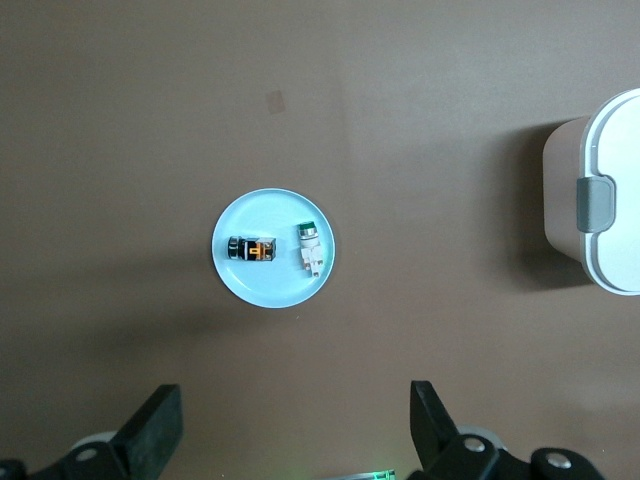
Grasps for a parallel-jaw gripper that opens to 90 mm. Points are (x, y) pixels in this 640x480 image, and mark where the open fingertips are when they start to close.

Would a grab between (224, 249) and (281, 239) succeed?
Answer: Yes

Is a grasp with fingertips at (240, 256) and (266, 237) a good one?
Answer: No

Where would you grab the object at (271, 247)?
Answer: [[253, 230], [253, 263]]

